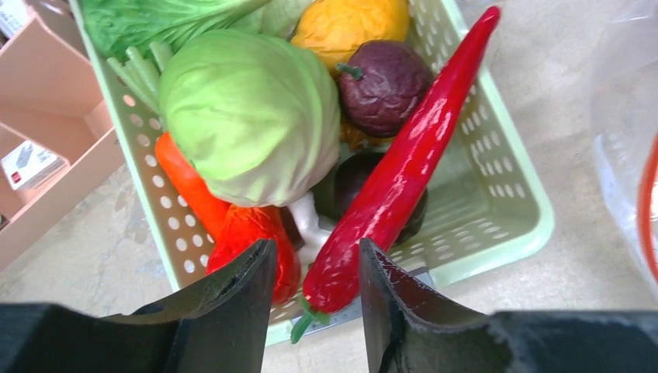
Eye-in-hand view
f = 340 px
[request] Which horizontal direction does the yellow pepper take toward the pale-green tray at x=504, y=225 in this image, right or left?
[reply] right
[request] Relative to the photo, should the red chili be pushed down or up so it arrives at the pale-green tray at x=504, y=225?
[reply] down
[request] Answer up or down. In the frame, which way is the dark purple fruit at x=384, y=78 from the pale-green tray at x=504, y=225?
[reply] up
